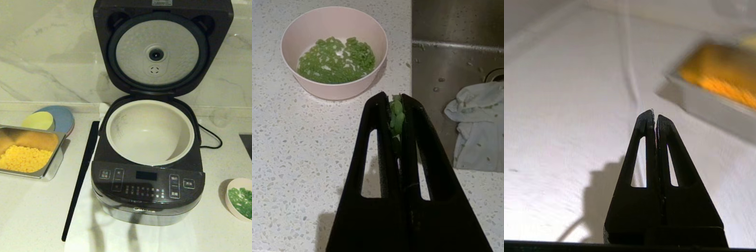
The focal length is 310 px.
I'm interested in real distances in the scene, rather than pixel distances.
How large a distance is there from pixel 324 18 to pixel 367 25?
0.172 feet

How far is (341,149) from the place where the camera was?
31.9cm

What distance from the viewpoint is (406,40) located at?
40.0 centimetres

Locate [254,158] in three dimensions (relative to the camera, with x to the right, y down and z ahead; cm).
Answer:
(-12.3, 3.2, 30.7)

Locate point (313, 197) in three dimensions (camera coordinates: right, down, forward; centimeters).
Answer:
(-6.0, 6.7, 29.3)

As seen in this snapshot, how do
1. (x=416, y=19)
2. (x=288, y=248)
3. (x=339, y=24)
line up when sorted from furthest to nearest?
1. (x=416, y=19)
2. (x=339, y=24)
3. (x=288, y=248)

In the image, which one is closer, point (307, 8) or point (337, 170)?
point (337, 170)

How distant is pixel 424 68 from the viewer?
24.78 inches

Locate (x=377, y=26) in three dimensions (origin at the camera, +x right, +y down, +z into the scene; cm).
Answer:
(-0.1, -11.3, 35.4)

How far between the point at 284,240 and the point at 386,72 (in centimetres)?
21.3

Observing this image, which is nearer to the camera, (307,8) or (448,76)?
(307,8)

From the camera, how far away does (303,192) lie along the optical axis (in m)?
0.29

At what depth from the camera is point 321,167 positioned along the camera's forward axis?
0.31 metres

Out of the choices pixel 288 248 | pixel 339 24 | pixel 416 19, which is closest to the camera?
pixel 288 248

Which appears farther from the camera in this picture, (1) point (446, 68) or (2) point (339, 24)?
(1) point (446, 68)

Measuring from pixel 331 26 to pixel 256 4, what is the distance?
0.12 meters

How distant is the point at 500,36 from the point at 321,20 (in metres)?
0.41

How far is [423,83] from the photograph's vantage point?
24.24 inches

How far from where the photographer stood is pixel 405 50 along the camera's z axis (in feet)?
1.28

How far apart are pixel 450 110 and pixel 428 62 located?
0.382 ft

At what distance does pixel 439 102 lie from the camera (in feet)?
1.96

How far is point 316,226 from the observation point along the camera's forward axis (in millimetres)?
280

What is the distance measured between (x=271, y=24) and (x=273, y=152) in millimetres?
185
